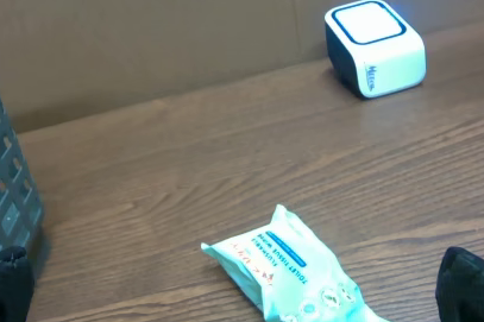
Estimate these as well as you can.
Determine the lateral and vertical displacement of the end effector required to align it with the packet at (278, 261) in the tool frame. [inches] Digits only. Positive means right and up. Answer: (+1.3, -4.8)
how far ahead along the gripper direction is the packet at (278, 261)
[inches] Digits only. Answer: 4.9
